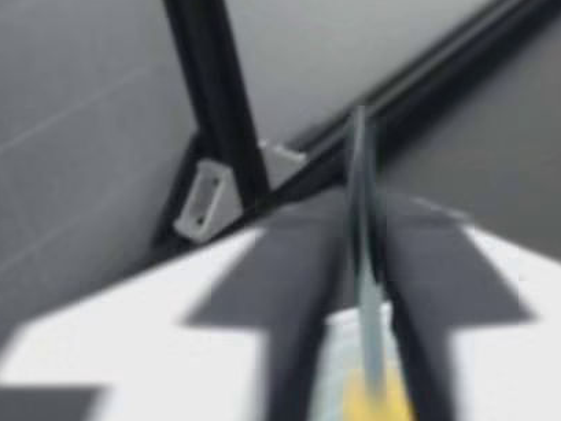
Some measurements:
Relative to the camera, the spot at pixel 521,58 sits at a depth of 52.7 centimetres.
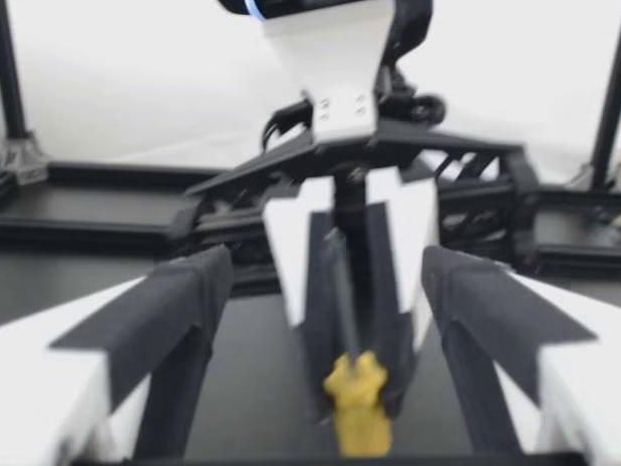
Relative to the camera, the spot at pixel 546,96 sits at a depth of 79.2 centimetres.
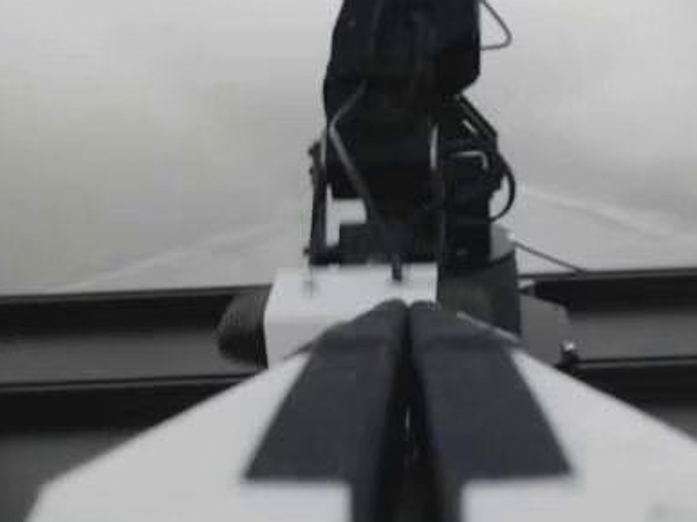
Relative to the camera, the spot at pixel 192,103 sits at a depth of 98.1 centimetres.
